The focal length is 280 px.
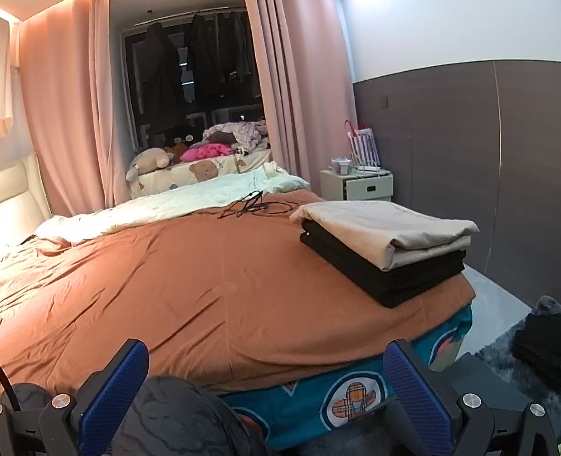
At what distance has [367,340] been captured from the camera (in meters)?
0.418

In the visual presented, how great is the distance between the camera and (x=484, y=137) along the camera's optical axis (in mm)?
973

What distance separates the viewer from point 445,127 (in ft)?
3.935

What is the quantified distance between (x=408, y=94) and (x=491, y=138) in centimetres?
62.1

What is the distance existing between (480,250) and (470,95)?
735mm

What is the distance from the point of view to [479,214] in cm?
111.7

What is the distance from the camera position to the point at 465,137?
3.572 feet

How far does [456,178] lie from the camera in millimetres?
1220

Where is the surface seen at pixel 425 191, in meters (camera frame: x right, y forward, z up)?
(0.837, 1.484, 0.228)

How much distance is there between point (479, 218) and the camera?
1.120 metres

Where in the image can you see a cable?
(256, 207)

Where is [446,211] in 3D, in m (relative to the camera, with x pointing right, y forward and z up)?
(0.897, 1.349, 0.113)

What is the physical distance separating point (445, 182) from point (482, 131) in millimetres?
384

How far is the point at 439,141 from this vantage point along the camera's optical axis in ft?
4.194
